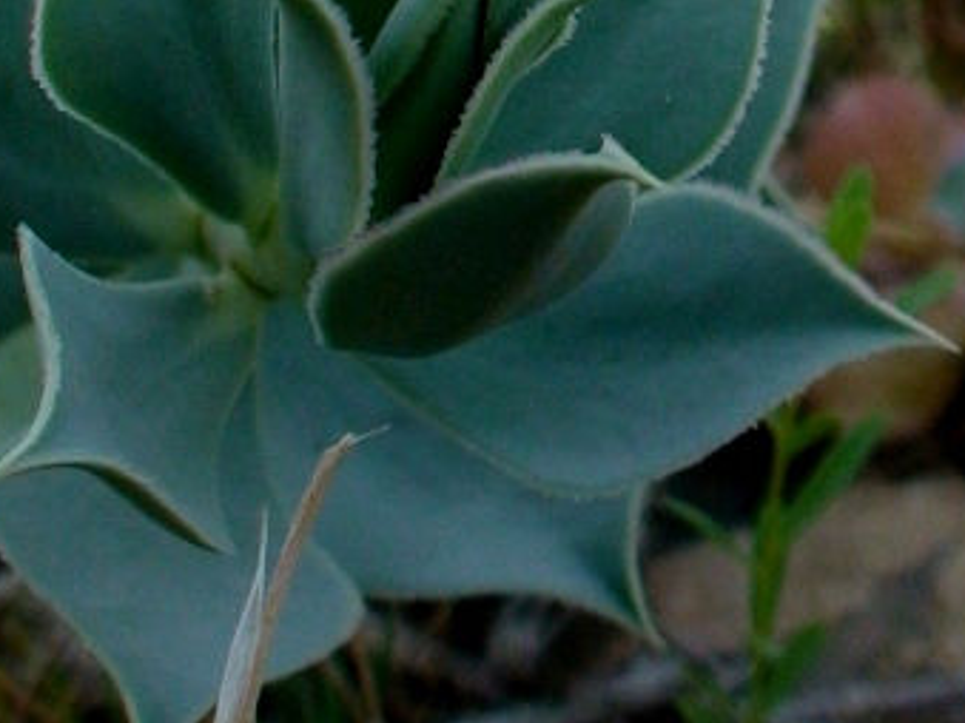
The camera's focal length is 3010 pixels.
the fleshy leaf at (656, 345) physical width: 0.009 m
